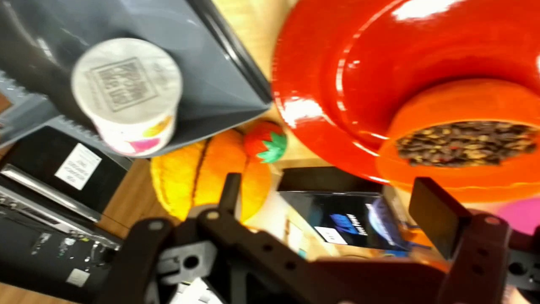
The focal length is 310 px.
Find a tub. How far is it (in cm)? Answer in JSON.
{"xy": [126, 82], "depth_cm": 24.6}
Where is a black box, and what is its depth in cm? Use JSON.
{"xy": [338, 215], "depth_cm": 40.1}
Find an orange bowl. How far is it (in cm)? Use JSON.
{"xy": [456, 101], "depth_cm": 20.6}
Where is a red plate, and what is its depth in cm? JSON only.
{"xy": [321, 55], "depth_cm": 22.3}
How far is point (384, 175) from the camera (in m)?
0.280
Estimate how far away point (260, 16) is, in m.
0.227
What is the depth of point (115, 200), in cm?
222.0
